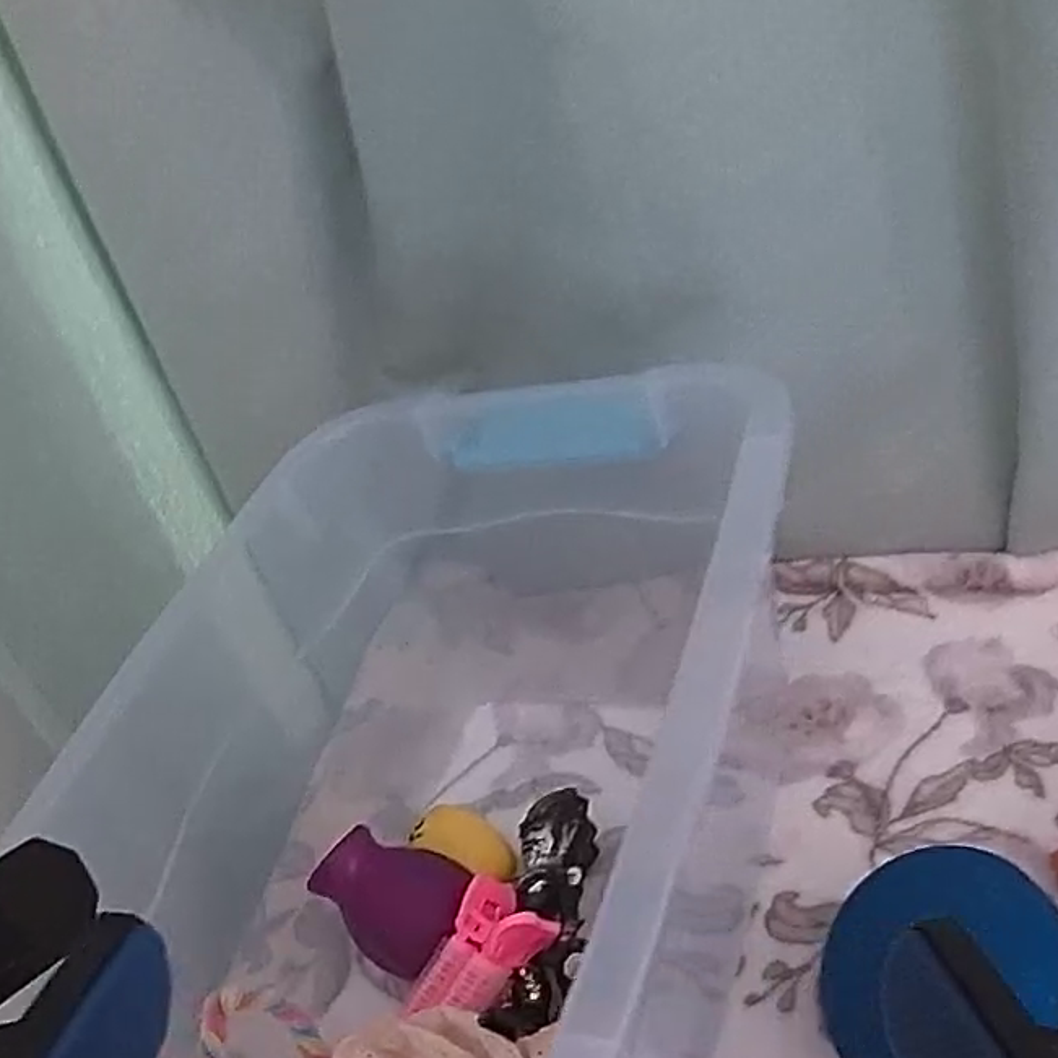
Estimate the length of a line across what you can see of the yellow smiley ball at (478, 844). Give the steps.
Physical size ~ 4.2 cm
Endpoints: (420, 817), (516, 861)
Apparent size = sqrt((516 - 420)**2 + (861 - 817)**2) = 106 px
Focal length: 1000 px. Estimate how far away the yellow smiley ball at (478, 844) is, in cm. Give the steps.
Distance = focal length * physical size / apparent size = 1000 * 4.2 / 106 = 39.6 cm
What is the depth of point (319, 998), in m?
0.402
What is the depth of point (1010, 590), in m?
0.434
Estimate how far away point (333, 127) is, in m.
0.377
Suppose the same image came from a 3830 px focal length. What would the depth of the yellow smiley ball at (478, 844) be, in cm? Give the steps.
Distance = focal length * physical size / apparent size = 3830 * 4.2 / 106 = 151.8 cm
